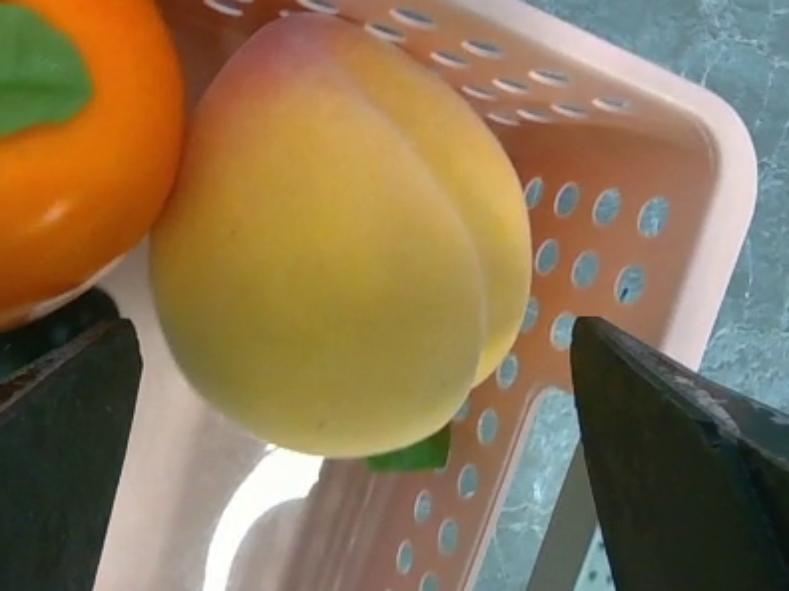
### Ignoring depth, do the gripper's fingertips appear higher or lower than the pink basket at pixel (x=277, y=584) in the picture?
Higher.

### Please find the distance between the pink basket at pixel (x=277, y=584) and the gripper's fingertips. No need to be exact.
~11 cm.

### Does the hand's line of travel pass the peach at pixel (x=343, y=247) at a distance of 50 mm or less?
Yep.

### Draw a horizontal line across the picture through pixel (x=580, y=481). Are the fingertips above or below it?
Above.

